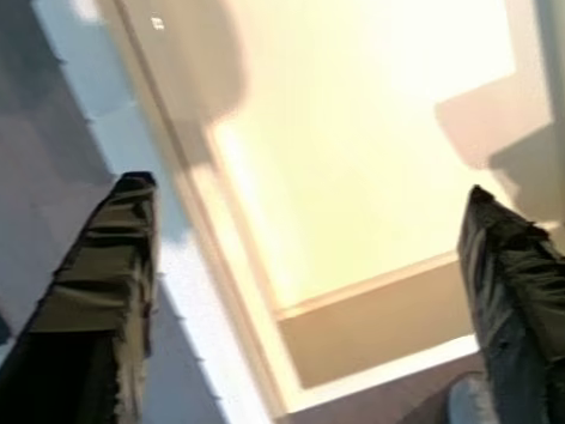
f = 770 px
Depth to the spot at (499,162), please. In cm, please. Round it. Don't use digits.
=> Forty-two centimetres
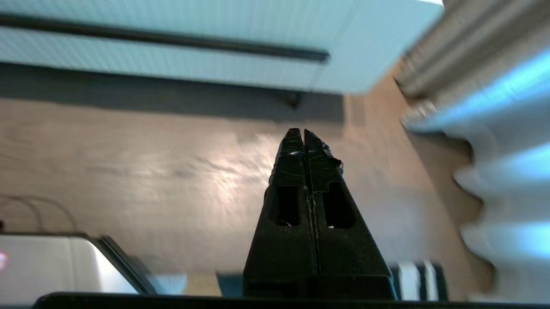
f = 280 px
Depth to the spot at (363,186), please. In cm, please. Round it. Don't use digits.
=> Seventy-nine centimetres
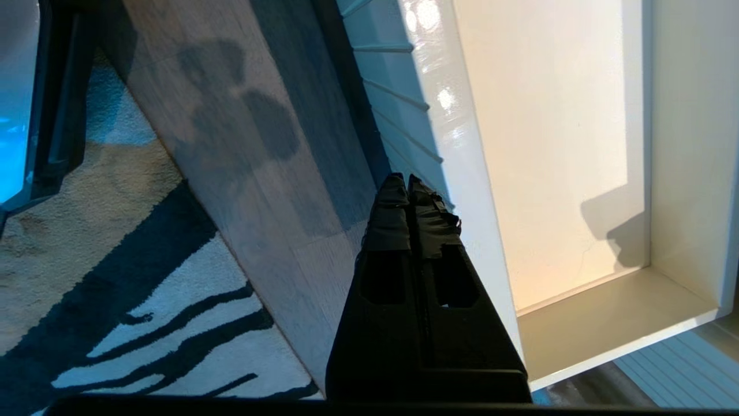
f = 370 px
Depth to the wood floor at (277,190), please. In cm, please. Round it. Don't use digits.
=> Fifty-five centimetres
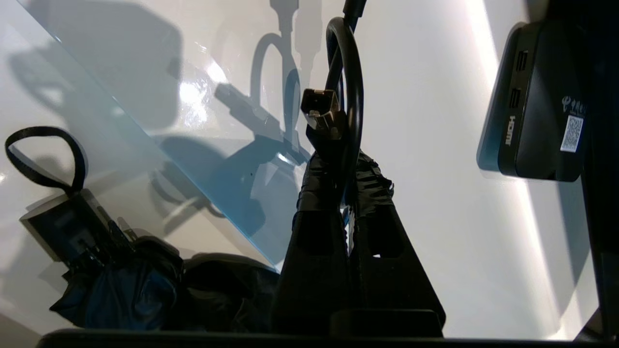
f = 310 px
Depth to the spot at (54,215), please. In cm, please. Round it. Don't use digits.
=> Twenty-two centimetres
